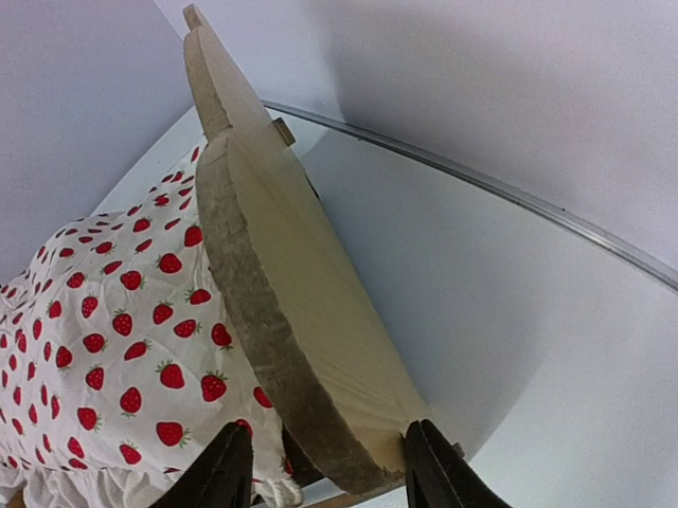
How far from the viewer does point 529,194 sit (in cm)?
33.8

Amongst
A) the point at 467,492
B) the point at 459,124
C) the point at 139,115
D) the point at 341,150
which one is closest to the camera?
the point at 467,492

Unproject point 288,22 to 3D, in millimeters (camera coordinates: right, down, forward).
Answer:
(-53, -288, 388)

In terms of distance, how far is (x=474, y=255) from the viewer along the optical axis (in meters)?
0.327

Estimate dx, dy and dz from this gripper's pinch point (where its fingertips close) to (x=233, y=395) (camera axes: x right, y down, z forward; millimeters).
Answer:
(-64, 41, 130)

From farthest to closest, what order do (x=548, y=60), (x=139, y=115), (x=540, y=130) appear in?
(x=139, y=115)
(x=540, y=130)
(x=548, y=60)

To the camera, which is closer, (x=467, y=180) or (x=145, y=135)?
(x=467, y=180)

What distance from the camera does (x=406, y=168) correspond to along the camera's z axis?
0.412m

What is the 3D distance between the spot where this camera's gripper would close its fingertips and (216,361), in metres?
0.158

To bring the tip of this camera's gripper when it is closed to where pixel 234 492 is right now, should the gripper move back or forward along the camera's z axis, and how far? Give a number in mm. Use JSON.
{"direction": "back", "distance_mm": 26}

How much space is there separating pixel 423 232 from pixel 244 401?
0.236 metres

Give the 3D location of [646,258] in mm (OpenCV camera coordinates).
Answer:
(297, 4, 254)

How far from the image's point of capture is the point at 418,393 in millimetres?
282

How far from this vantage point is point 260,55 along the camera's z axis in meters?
0.502

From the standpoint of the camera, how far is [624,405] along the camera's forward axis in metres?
0.206

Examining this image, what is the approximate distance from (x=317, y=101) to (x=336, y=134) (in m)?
0.067

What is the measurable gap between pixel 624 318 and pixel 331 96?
43.8cm

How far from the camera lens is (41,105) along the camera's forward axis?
519mm

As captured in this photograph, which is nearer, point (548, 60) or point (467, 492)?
point (467, 492)

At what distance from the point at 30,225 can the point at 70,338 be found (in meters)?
0.585

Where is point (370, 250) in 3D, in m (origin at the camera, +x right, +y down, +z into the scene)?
(0.040, -0.005, 0.373)

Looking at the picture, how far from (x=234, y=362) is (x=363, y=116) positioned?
14.00 inches

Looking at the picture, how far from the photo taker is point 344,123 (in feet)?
1.646

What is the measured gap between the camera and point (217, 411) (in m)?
0.220

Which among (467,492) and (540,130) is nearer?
(467,492)

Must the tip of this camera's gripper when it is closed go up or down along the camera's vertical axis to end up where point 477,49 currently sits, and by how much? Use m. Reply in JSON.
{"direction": "up", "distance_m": 0.220}

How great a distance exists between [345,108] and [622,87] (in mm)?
357
